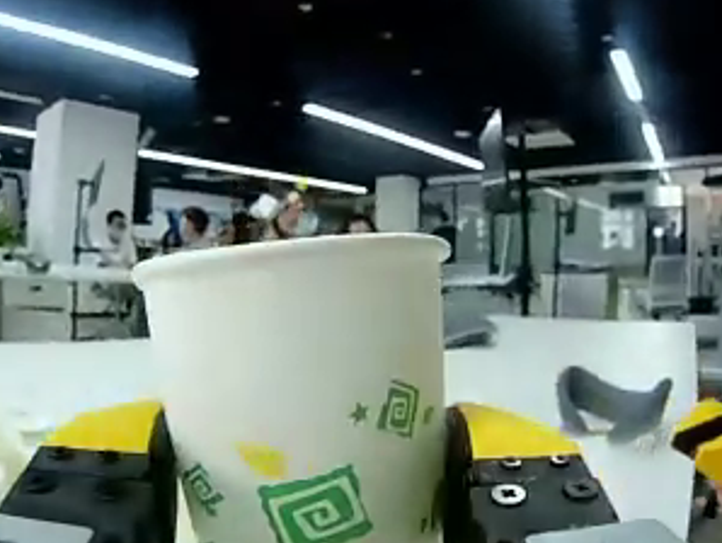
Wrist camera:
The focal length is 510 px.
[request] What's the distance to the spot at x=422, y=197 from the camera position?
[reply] About 5.51 metres
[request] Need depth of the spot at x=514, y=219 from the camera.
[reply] About 2.11 metres
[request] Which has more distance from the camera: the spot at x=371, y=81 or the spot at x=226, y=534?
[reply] The spot at x=371, y=81
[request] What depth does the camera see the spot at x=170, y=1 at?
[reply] About 2.84 metres
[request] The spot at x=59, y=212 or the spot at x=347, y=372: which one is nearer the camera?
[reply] The spot at x=347, y=372
